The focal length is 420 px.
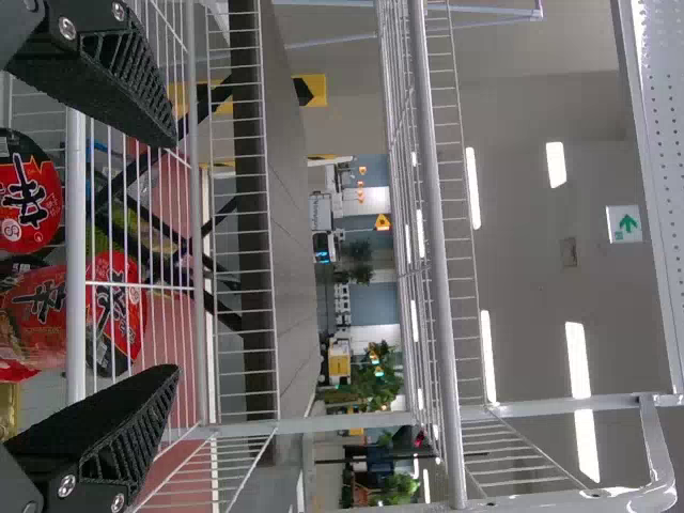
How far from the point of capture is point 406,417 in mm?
548
